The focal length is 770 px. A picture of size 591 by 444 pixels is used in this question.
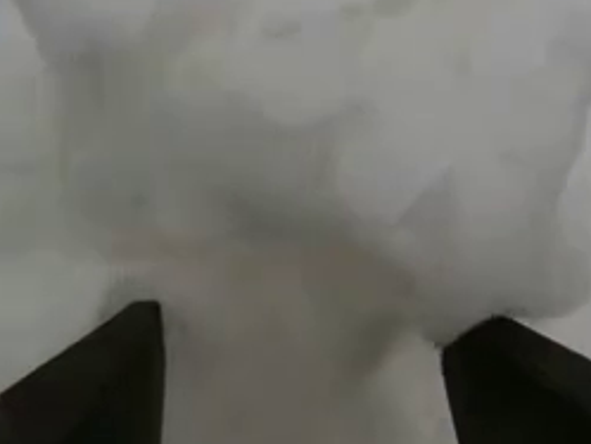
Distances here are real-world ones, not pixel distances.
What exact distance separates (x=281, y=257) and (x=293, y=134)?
25mm

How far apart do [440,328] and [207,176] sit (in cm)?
5.9

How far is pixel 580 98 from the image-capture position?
17.9cm

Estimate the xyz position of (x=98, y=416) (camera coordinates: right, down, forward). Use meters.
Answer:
(-0.019, 0.019, 0.073)

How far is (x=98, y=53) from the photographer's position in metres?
0.14

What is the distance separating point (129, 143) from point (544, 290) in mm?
96

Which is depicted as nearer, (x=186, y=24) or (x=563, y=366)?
(x=563, y=366)

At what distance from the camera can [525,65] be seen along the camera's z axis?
0.569 feet

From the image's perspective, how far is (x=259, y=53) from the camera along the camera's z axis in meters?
0.15

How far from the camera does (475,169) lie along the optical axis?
165 millimetres

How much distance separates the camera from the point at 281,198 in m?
0.15

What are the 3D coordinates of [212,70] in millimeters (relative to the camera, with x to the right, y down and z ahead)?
(-16, -29, 146)

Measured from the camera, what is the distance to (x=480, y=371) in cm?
9.4

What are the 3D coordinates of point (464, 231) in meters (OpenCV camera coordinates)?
(0.035, 0.002, 0.164)

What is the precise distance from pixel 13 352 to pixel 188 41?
0.07 metres

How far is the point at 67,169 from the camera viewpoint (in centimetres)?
14.3

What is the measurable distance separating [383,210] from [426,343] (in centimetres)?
3.0

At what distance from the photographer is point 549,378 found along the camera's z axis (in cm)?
8.2

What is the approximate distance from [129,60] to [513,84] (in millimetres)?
84

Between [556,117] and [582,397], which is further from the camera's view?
[556,117]
